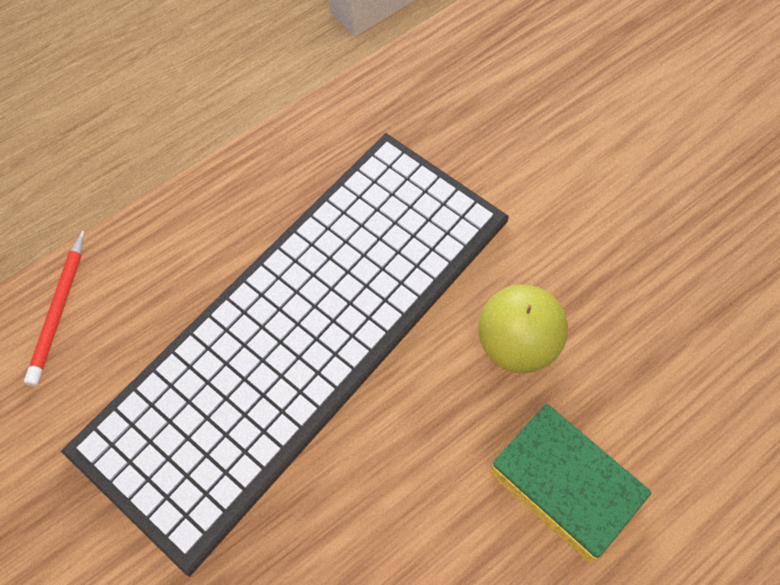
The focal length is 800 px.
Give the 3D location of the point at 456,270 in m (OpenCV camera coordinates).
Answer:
(0.051, -0.017, 0.619)

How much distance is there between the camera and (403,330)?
1.965 feet

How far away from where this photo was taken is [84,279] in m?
0.639

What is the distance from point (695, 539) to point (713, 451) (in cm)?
6.5

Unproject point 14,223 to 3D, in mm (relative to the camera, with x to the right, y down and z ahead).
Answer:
(-760, -140, 1611)

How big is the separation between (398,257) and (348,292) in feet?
0.160

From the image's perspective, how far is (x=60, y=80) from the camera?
1.768m

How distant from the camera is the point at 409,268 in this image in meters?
0.617

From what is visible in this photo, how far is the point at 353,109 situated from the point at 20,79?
53.64 inches

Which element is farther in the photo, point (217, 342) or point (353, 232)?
point (353, 232)

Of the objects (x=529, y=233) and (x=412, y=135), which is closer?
(x=529, y=233)

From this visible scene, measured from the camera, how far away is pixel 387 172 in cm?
65.6

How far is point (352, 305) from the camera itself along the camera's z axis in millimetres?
608

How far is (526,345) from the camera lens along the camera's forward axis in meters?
0.550

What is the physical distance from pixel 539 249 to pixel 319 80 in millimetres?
1221

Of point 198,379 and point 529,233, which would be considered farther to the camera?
point 529,233

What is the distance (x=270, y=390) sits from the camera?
1.894 ft
